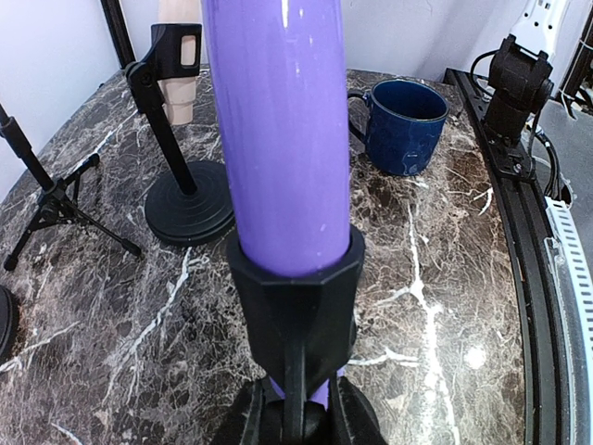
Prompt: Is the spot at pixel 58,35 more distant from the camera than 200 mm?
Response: yes

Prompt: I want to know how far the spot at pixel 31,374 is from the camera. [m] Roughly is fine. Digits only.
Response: 0.22

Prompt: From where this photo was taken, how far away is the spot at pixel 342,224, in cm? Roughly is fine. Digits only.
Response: 8

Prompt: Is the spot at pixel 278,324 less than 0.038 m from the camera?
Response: no

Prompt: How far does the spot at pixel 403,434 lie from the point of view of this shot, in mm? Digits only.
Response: 196

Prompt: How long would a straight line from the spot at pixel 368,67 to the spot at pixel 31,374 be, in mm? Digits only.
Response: 722

